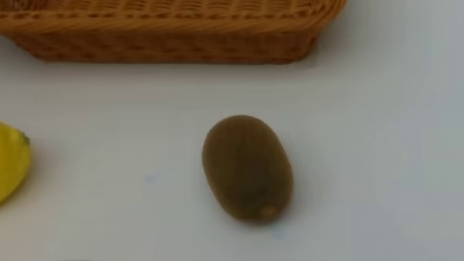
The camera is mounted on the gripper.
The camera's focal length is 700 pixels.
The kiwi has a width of 50 mm.
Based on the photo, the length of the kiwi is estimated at 75 mm.
